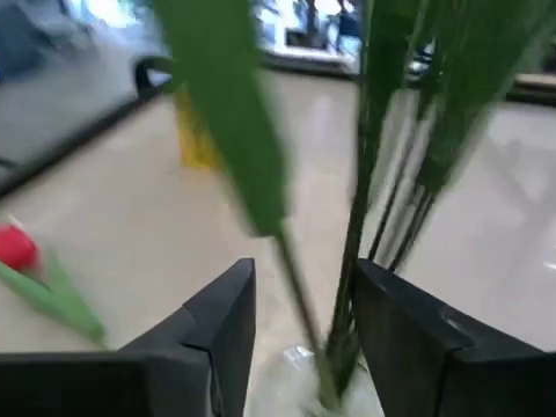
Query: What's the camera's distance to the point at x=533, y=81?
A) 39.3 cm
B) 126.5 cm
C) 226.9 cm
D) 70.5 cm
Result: D
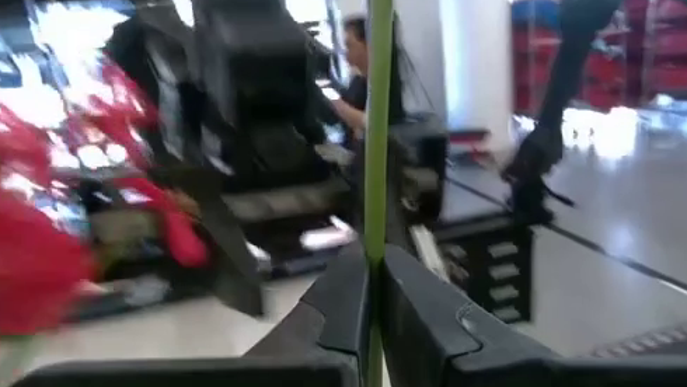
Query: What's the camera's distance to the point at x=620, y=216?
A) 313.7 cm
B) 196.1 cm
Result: A
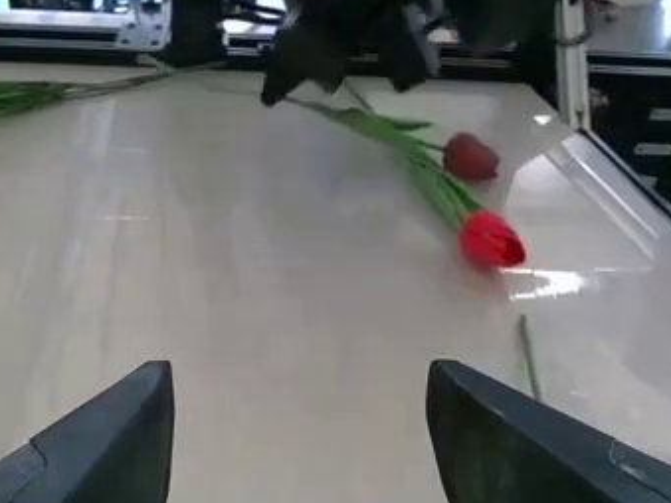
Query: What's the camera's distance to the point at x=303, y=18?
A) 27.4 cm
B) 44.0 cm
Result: B
